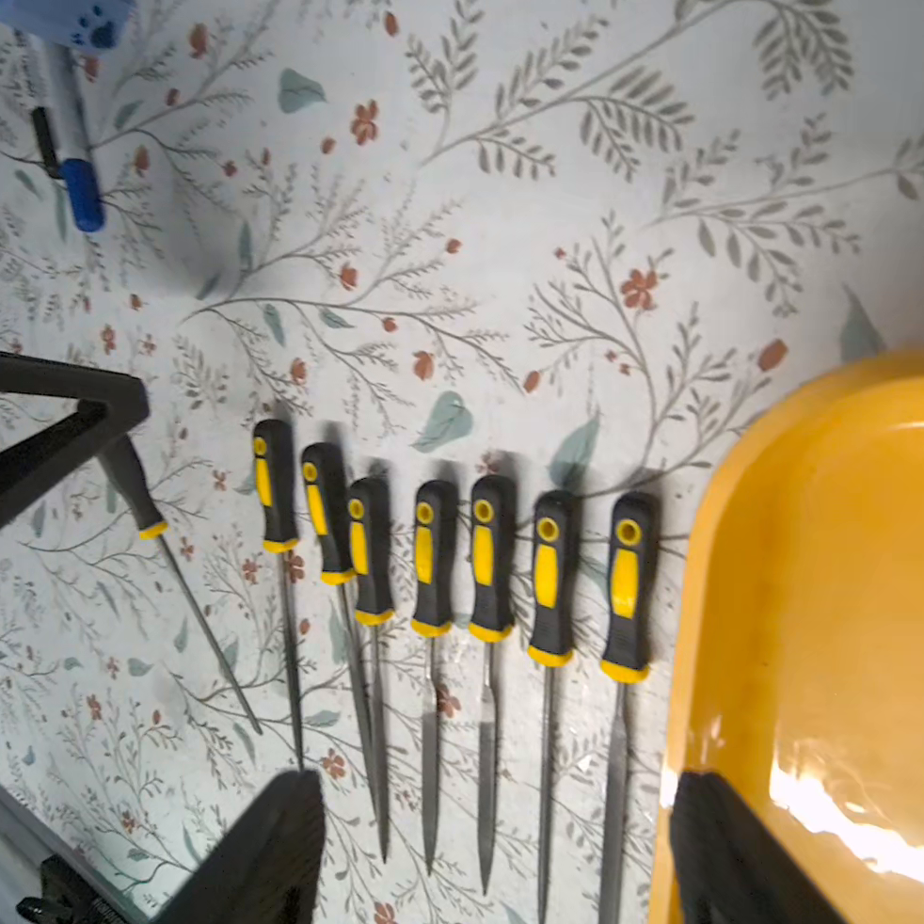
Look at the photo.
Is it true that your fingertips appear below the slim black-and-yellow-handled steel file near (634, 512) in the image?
yes

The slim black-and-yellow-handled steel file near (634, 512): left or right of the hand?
right

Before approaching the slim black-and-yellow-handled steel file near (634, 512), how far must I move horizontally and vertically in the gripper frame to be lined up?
4.2 centimetres right and 2.6 centimetres down

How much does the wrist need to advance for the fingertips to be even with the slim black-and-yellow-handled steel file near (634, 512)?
11.8 centimetres

